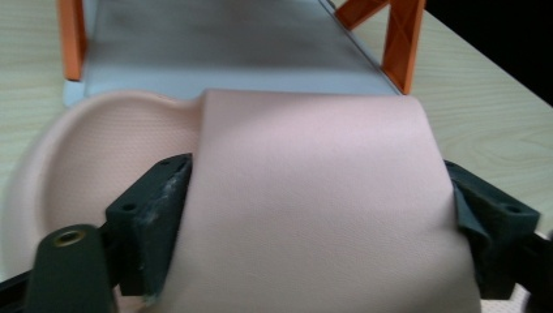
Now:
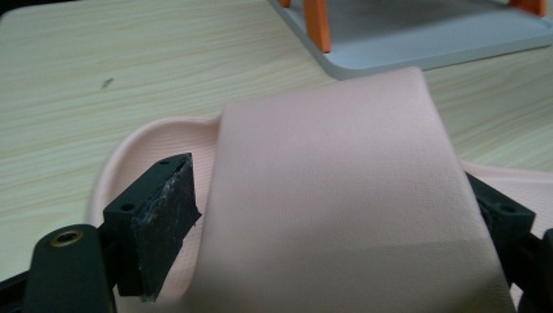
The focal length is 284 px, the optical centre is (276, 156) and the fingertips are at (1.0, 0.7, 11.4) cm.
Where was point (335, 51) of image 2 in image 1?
[93, 82]
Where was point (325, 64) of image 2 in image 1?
[62, 97]
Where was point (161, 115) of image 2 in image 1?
out of view
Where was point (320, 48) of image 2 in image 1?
[64, 72]
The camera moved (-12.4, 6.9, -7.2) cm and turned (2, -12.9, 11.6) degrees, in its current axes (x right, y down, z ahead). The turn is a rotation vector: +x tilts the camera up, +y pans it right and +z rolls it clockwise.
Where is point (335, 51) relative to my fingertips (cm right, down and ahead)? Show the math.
In image 1: (93, 82)
Lens distortion: small
With the camera's turn undone = (93, 82) rotated by (-2, 12.9, -11.6) degrees = (165, 128)
Parallax in x = 165 - 335 = -170 px
Pixels from centre = 165 - 276 = -111 px
Depth = (focal length * move right - pixels from centre * move ahead) / parallax = (284 * (-12.4) - (-111) * (-7.2)) / (-170) = (-3521.6 - 799.2) / (-170) = -4320.8 / (-170) = 25.4 cm
Right of the camera = (x - centre x) * depth / focal length = (335 - 276) * 25.4 / 284 = 5.3 cm
Down from the camera = (y - centre y) * depth / focal length = (51 - 156) * 25.4 / 284 = -9.4 cm
From the fingertips = (right, down, depth) - fingertips = (5.3, -9.4, 25.4) - (1.0, 0.7, 11.4) = (4.3, -10.1, 14.0) cm
Between the fingers? no
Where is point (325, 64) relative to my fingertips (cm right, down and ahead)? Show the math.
In image 1: (62, 97)
Lens distortion: small
With the camera's turn undone = (62, 97) rotated by (-2, 12.9, -11.6) degrees = (144, 146)
Parallax in x = 144 - 325 = -181 px
Pixels from centre = 144 - 276 = -132 px
Depth = (focal length * move right - pixels from centre * move ahead) / parallax = (284 * (-12.4) - (-132) * (-7.2)) / (-181) = (-3521.6 - 950.4) / (-181) = -4472 / (-181) = 24.7 cm
Right of the camera = (x - centre x) * depth / focal length = (325 - 276) * 24.7 / 284 = 4.3 cm
Down from the camera = (y - centre y) * depth / focal length = (64 - 156) * 24.7 / 284 = -8.0 cm
From the fingertips = (right, down, depth) - fingertips = (4.3, -8.0, 24.7) - (1.0, 0.7, 11.4) = (3.3, -8.7, 13.3) cm
Between the fingers? no
